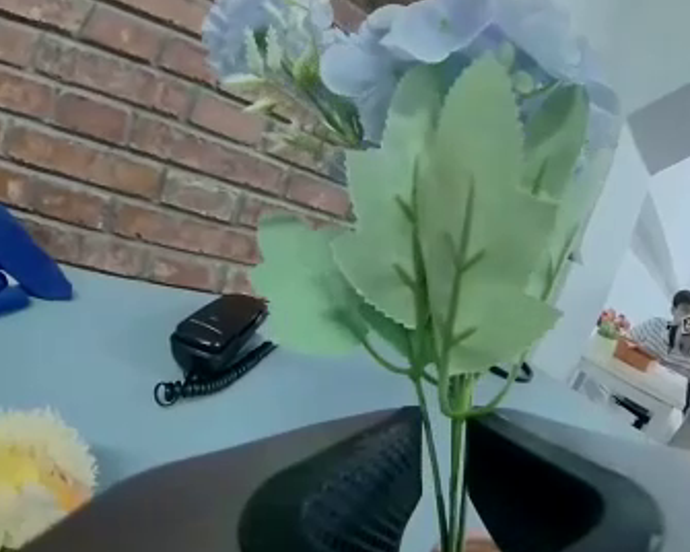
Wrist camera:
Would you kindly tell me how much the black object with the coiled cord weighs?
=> I'm sorry, but its weight can't be told from the photo.
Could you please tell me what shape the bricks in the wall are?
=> Rectangular
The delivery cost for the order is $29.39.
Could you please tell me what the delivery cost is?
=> $29.39
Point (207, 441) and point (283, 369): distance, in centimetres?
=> They're about 14.6 centimeters apart.
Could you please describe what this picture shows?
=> A dark gripper is at the stems of a bunch of pale blue flowers with green leaves, above a light blue surface with a black corded object on it and a brick wall behind.
